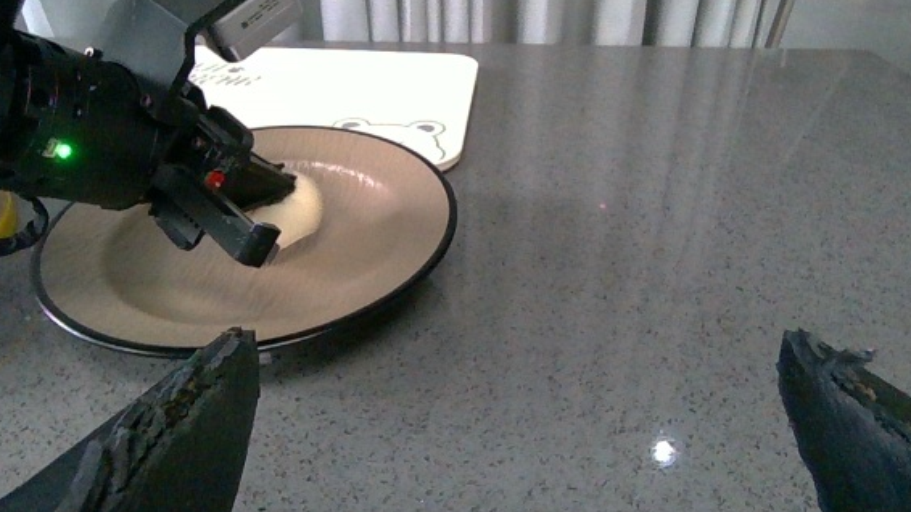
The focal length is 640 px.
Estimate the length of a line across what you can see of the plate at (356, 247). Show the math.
Real size ≈ 21.2 cm
Edge pixels: (59, 327), (437, 170)
Apparent size = √((437 − 59)² + (327 − 170)²) = 409 px
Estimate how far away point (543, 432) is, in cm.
28.4
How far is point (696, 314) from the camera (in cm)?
35.3
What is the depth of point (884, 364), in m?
0.320
